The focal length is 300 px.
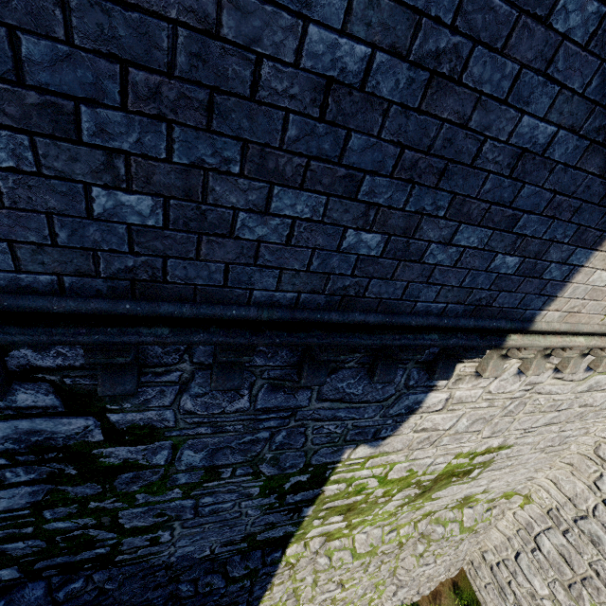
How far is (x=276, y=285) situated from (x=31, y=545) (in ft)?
18.5

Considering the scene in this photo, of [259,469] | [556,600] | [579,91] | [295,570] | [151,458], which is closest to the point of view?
[579,91]

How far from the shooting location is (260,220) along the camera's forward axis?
1.90m

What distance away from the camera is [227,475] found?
4691 mm

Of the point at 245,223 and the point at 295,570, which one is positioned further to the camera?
the point at 295,570

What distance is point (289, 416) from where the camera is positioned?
4.17 meters

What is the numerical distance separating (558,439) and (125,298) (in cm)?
1112

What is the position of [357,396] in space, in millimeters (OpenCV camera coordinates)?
(779, 1335, 4336)

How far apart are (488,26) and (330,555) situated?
10.9 meters

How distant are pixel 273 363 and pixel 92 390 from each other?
181cm

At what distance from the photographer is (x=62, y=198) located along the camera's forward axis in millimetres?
1553

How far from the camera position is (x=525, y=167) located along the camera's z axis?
219 centimetres

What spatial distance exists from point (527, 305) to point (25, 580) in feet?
27.8

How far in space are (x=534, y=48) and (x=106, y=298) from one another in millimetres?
2941

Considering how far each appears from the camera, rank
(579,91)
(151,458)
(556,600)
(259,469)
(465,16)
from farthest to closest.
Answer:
(556,600) → (259,469) → (151,458) → (579,91) → (465,16)

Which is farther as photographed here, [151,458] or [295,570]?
[295,570]

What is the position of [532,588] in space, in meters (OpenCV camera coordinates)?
(8.09, 10.05, 10.67)

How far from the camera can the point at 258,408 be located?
3887 mm

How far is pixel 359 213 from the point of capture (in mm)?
2057

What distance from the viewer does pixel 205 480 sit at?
4602mm

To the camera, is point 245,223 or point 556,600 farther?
point 556,600

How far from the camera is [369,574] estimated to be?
972 cm

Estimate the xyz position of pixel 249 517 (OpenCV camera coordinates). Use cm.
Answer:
(-104, 416, 588)
